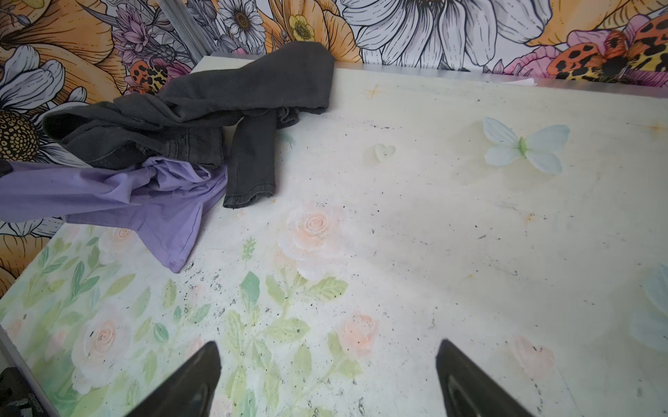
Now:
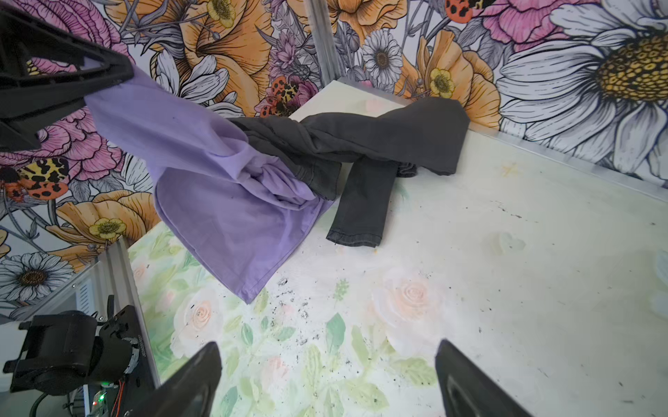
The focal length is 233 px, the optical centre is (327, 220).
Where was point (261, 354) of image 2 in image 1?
[180, 344]
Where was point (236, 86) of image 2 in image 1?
[81, 80]
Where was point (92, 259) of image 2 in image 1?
out of view
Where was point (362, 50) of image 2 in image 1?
[220, 16]
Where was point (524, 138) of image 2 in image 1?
[383, 63]
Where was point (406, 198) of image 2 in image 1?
[294, 144]
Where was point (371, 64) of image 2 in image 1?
[235, 28]
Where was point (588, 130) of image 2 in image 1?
[421, 39]
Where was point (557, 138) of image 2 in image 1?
[405, 55]
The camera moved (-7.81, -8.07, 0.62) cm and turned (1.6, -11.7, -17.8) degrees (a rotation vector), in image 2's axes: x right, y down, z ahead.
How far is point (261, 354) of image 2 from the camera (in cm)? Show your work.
In image 1: (180, 344)
Lens distortion: small, but non-square pixels can throw off triangulation
Depth: about 35.9 cm
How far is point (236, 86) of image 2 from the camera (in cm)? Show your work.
In image 1: (81, 80)
Lens distortion: small, but non-square pixels can throw off triangulation
Depth: about 59.2 cm
